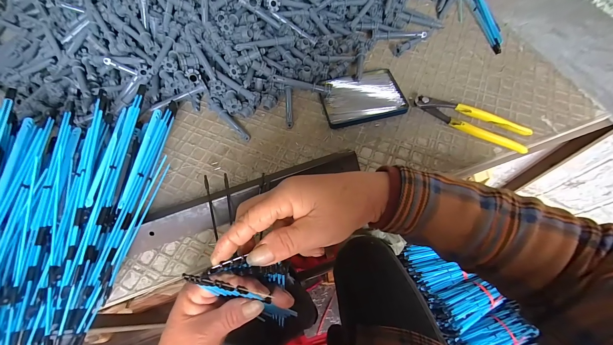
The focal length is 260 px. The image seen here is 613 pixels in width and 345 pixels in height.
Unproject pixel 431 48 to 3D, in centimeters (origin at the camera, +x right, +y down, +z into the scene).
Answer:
(23.2, -22.9, 48.7)

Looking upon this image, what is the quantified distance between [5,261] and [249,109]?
1.082ft

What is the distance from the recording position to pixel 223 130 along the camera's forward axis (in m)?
0.42

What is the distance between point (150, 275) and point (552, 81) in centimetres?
66.8

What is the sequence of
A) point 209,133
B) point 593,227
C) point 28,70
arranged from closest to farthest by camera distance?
point 593,227
point 209,133
point 28,70

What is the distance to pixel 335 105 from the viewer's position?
426 millimetres

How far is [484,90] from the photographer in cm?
43.4

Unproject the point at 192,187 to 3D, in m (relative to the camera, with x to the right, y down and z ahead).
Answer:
(-0.162, 0.021, 0.374)

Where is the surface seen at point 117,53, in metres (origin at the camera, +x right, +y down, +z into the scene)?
(-0.301, -0.188, 0.418)

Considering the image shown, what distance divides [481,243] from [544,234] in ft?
0.15

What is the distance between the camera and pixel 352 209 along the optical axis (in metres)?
0.20

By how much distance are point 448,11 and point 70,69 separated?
0.69m

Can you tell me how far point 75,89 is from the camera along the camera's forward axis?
43.4 cm

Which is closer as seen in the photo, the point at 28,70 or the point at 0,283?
the point at 0,283

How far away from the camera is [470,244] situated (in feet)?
0.70

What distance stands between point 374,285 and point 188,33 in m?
0.58

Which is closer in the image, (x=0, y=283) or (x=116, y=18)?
(x=0, y=283)

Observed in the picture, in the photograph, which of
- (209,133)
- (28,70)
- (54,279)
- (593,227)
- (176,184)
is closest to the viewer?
(593,227)

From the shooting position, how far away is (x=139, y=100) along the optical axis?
13.57 inches

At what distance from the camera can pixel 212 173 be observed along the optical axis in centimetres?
38.3

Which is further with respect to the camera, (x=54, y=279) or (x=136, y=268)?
(x=136, y=268)

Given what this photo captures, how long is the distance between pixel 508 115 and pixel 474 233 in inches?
11.80

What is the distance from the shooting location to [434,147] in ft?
1.28
